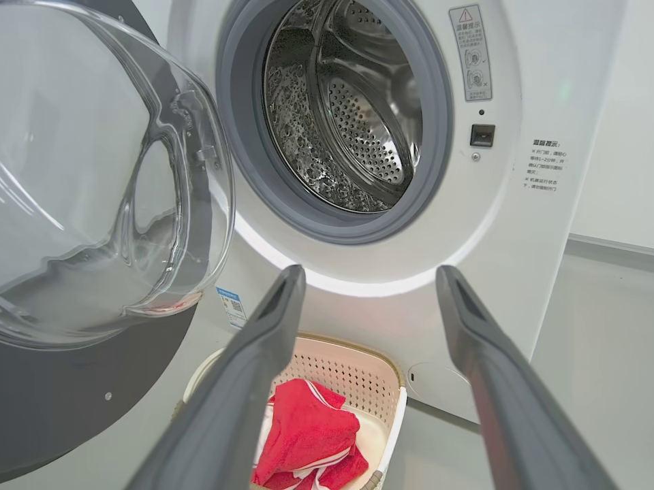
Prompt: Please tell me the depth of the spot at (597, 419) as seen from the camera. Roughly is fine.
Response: 500 millimeters

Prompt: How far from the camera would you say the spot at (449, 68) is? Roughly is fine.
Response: 312 millimeters

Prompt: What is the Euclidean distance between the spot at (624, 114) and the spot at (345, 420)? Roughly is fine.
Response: 844 millimeters

